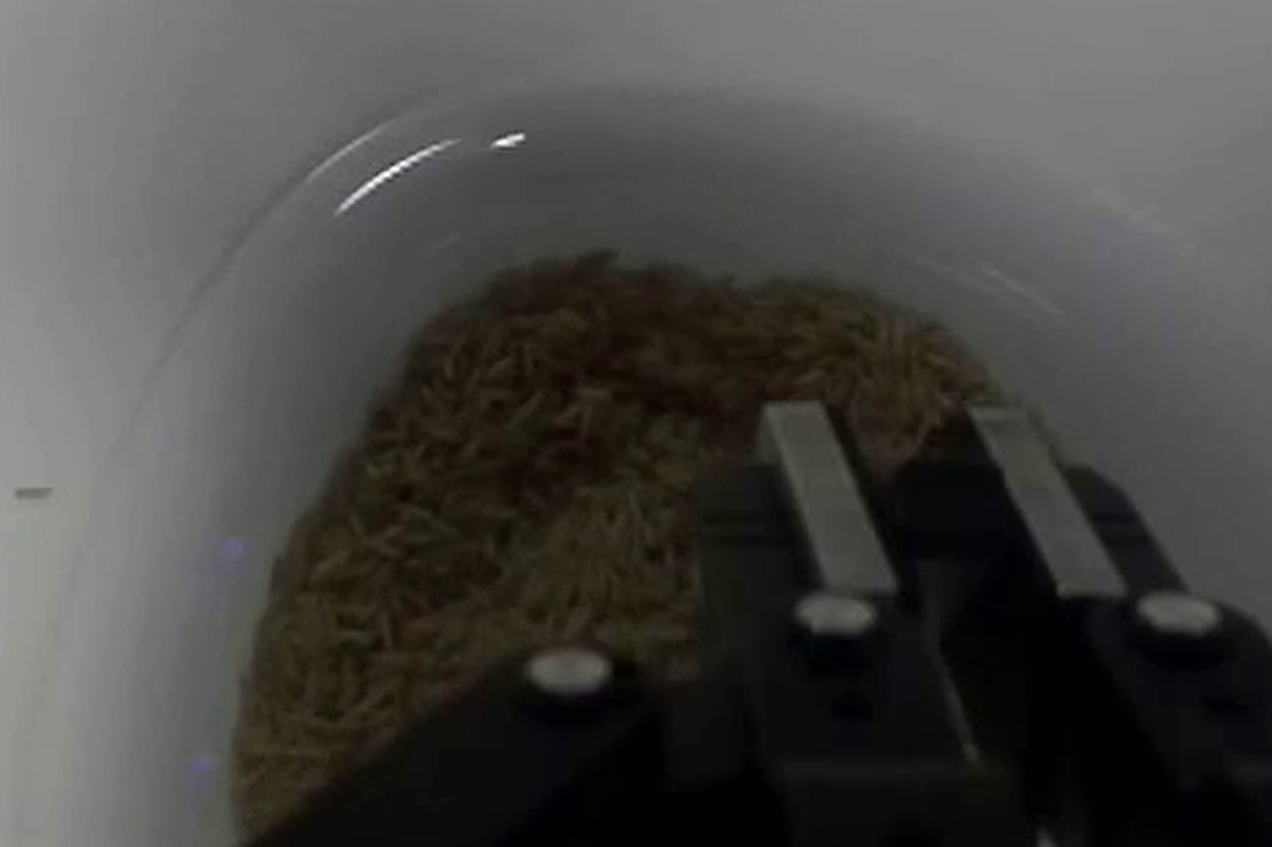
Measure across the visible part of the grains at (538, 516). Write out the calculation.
Real span ≈ 13.2 cm
Edges: (234, 803), (790, 281)
Span in pixels = √((790 - 234)² + (803 - 281)²) = 763 px
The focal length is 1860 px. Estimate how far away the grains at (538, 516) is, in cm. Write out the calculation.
Distance from the camera = focal length × real span / span in pixels = 1860 × 13.2 / 763 = 32.2 cm
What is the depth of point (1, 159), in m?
0.373
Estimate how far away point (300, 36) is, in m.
0.374
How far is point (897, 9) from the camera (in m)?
0.365
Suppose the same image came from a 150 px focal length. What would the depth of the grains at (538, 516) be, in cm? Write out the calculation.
Distance from the camera = focal length × real span / span in pixels = 150 × 13.2 / 763 = 2.6 cm
